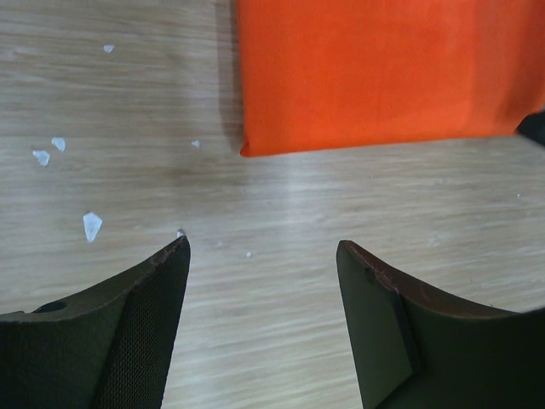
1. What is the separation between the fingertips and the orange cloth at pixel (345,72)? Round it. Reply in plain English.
About 4 inches from the orange cloth at pixel (345,72).
